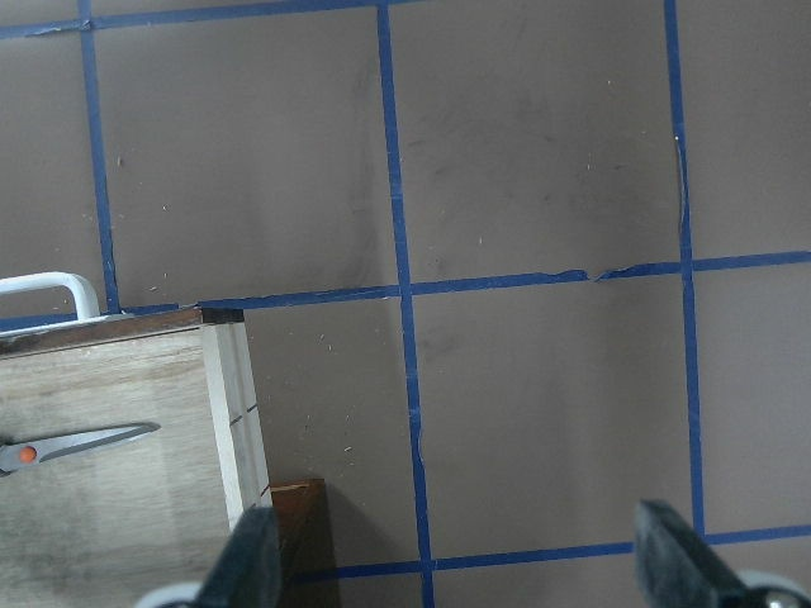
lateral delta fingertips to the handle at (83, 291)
Roughly 26.0 centimetres left.
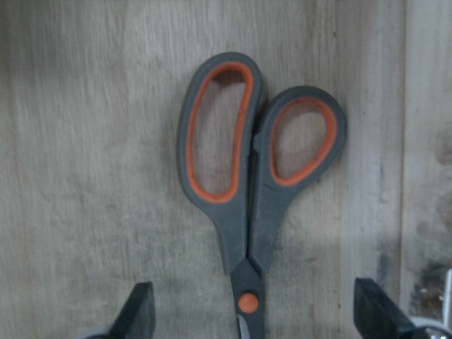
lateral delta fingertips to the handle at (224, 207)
Roughly 1.3 centimetres left.
